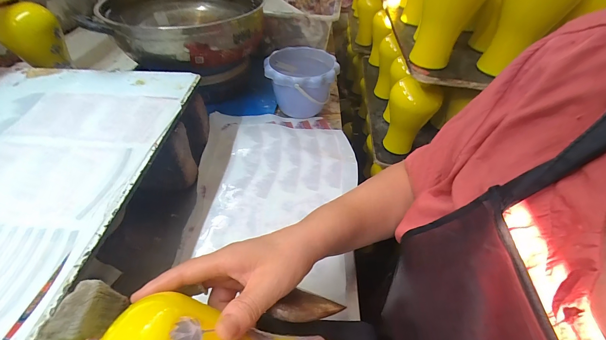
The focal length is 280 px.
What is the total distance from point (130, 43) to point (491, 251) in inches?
23.78

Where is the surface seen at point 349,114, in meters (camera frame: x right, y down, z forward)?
(0.203, -0.241, 1.206)

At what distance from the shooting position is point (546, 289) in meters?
0.172

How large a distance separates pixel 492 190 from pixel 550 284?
0.070 m

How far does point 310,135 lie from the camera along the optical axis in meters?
0.591

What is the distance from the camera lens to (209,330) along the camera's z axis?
194mm

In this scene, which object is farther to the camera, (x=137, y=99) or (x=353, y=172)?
(x=353, y=172)

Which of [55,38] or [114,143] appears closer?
[114,143]

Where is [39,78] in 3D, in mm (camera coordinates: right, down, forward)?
(-454, -157, 475)

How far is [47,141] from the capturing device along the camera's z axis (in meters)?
0.369

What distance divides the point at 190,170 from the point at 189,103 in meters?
0.110

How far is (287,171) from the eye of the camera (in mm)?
514

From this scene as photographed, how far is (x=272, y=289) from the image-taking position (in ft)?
0.723

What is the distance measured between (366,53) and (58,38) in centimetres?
93.8

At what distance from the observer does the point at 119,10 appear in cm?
67.0

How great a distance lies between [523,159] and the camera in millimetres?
202

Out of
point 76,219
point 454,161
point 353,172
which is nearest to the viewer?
point 454,161

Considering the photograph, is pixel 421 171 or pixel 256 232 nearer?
pixel 421 171

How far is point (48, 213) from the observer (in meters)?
0.292

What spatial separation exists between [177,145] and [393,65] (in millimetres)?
521

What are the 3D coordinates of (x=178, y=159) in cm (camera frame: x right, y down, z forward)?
(-19.0, -1.7, 41.9)

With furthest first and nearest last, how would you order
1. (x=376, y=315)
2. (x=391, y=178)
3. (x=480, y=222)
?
(x=376, y=315)
(x=391, y=178)
(x=480, y=222)

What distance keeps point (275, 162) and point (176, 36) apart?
27.7cm
